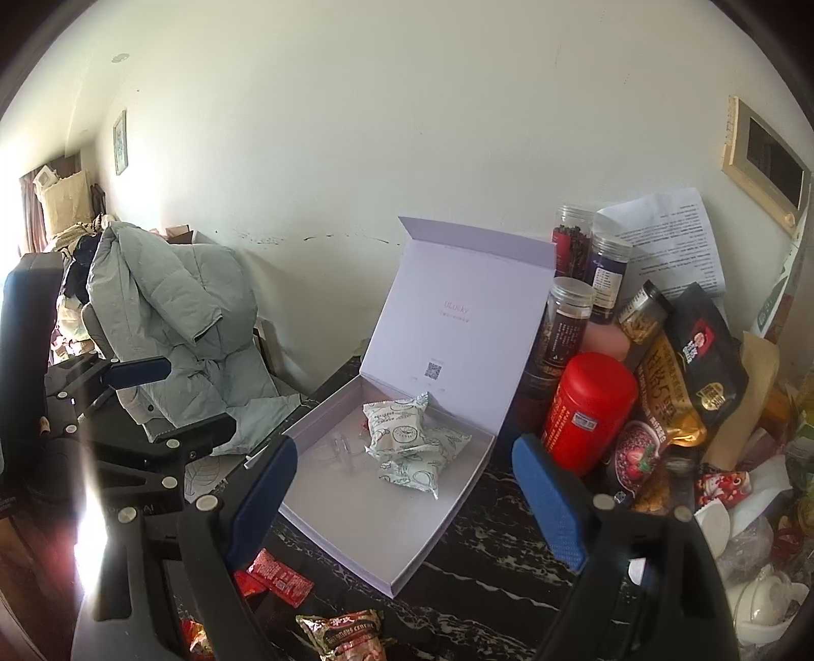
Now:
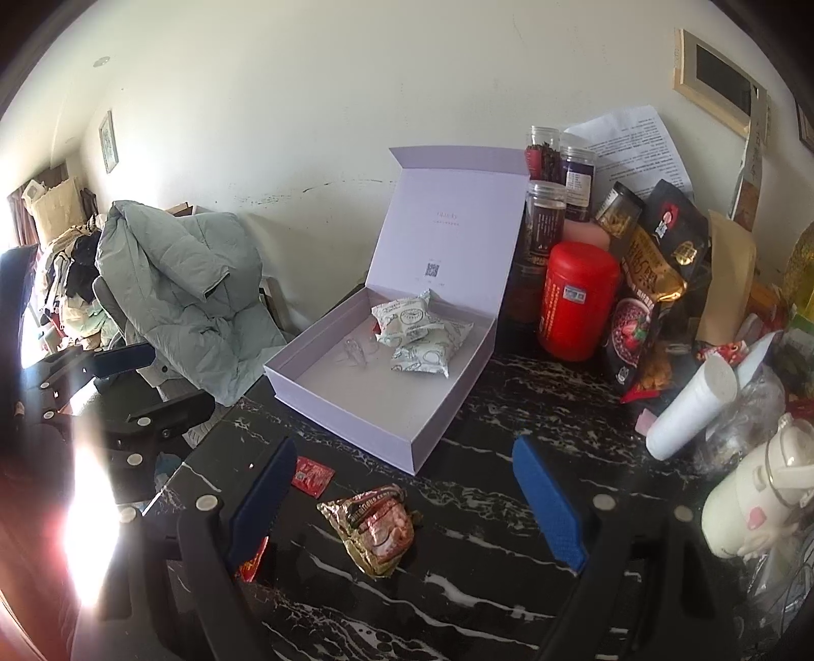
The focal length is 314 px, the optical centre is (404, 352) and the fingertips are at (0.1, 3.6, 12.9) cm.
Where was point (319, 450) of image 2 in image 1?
[300, 559]
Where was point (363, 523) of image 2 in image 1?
[340, 646]
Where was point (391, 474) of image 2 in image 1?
[370, 594]
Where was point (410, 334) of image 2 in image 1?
[401, 452]
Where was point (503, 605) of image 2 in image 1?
out of view
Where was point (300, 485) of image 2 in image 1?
[280, 593]
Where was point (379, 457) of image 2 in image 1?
[359, 576]
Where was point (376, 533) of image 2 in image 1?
[351, 657]
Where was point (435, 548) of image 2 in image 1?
out of view
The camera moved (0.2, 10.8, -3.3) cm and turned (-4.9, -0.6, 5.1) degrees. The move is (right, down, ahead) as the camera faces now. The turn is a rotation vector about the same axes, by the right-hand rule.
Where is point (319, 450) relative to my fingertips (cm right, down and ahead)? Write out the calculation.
Match in image 1: (300, 559)
Lens distortion: too large to triangulate
Depth ≈ 34.0 cm
Right of the camera ≈ -9.8 cm
Down from the camera ≈ 11.4 cm
Offset = (right, down, depth) − fingertips = (-9.8, 11.4, 34.0) − (0.1, 3.6, 12.9) = (-9.9, 7.8, 21.1) cm
Between the fingers? no
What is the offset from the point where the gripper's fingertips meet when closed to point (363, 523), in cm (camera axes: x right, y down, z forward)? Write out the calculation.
Match in image 1: (340, 646)
Lens distortion: too large to triangulate
Depth ≈ 24.0 cm
Right of the camera ≈ -3.5 cm
Down from the camera ≈ 14.8 cm
Offset = (right, down, depth) − fingertips = (-3.5, 14.8, 24.0) − (0.1, 3.6, 12.9) = (-3.6, 11.2, 11.1) cm
Between the fingers? no
